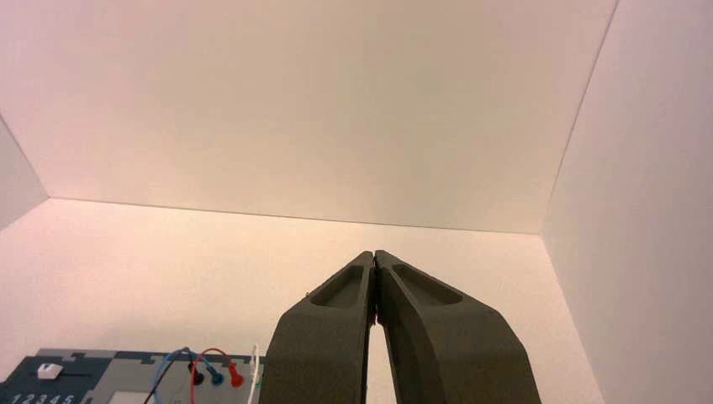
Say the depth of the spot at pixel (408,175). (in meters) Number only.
0.675
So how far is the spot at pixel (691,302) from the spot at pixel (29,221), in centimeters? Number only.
112.7
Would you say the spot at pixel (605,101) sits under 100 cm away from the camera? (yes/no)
yes
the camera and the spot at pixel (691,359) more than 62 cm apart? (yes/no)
no
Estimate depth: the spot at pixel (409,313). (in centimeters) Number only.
9.0
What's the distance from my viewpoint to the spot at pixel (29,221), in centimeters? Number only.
78.0
